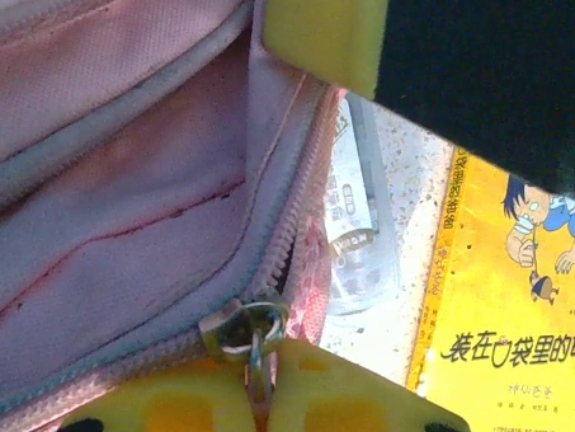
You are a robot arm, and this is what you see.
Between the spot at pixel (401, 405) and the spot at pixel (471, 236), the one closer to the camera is the spot at pixel (401, 405).
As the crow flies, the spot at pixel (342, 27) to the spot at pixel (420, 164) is 0.173 metres.
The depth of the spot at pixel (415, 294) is 0.252 metres.
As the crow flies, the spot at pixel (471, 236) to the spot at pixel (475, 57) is 0.197 metres.
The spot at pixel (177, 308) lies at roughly 0.081 metres from the camera.
